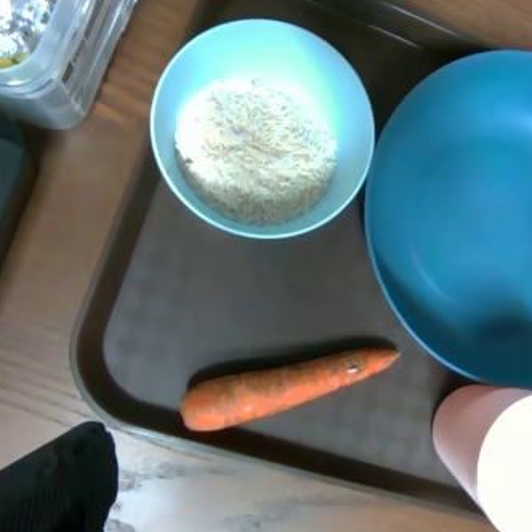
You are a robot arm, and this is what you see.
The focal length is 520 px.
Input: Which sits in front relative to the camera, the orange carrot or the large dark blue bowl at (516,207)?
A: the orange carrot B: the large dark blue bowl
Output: A: the orange carrot
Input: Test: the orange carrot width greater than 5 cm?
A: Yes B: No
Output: B: No
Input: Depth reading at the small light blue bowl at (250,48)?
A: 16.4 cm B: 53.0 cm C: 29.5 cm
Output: C: 29.5 cm
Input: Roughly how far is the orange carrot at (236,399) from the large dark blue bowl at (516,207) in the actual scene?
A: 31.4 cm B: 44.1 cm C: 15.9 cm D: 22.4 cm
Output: D: 22.4 cm
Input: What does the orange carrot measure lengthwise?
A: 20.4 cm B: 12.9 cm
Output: B: 12.9 cm
